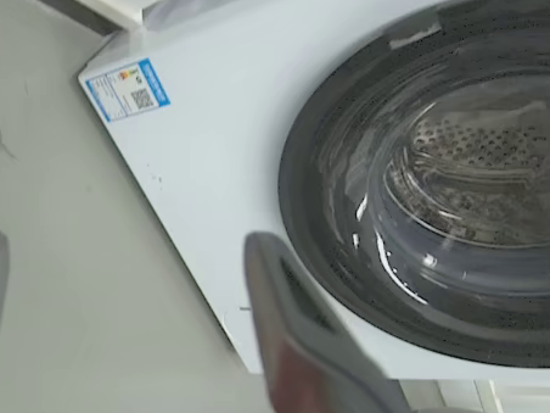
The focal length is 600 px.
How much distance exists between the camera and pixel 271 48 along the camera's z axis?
59.0cm

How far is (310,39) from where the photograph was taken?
1.902 feet

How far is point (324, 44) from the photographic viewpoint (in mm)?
579

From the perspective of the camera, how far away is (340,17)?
56.5 centimetres
